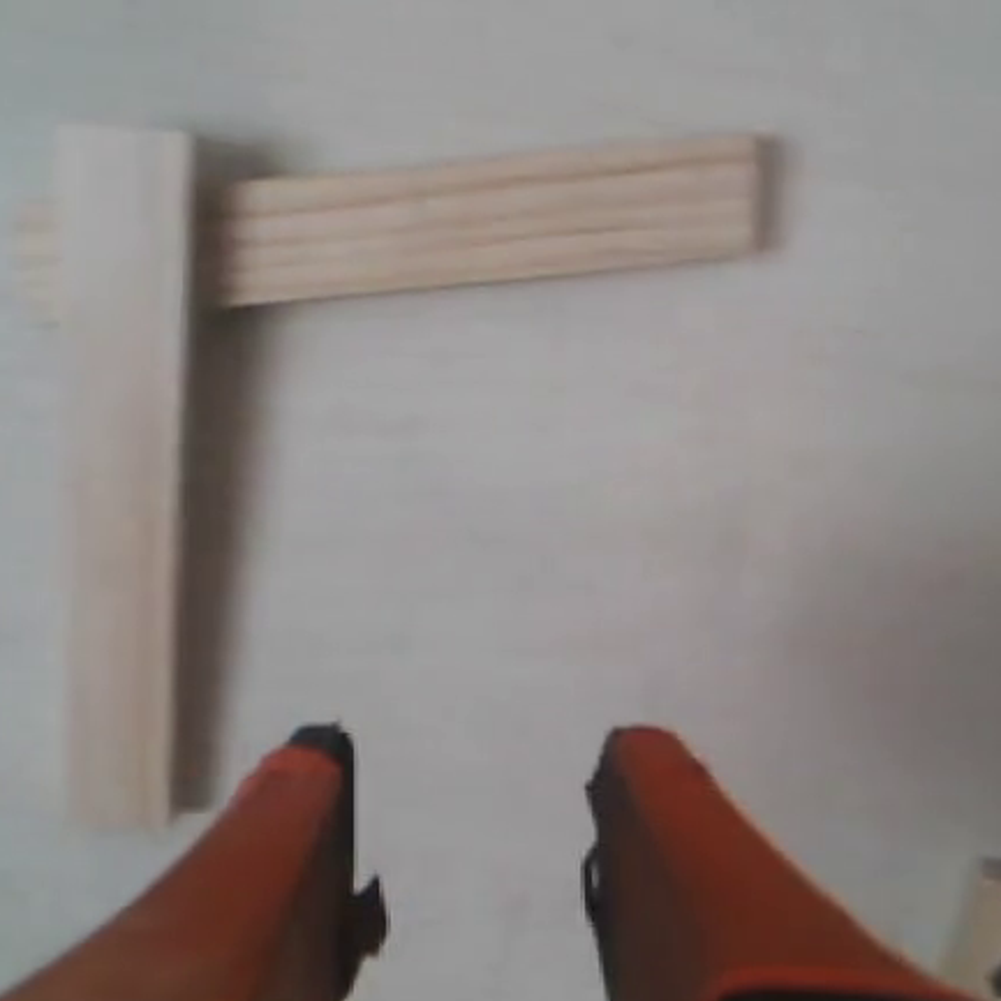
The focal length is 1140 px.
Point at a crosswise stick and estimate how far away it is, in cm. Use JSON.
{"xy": [482, 213], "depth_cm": 17.0}
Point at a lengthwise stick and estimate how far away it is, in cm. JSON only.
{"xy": [125, 463], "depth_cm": 16.9}
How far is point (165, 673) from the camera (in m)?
0.18
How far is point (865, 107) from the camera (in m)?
0.18
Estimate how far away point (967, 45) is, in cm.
17.7
